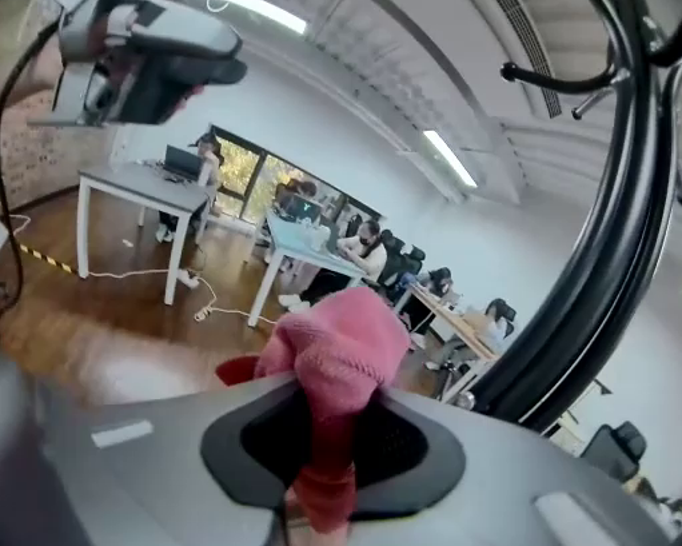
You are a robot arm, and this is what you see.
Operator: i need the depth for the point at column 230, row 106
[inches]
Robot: ~81.4 inches
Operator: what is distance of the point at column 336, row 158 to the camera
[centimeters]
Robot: ~299.6 centimeters
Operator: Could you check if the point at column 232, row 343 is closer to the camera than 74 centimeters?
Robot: no
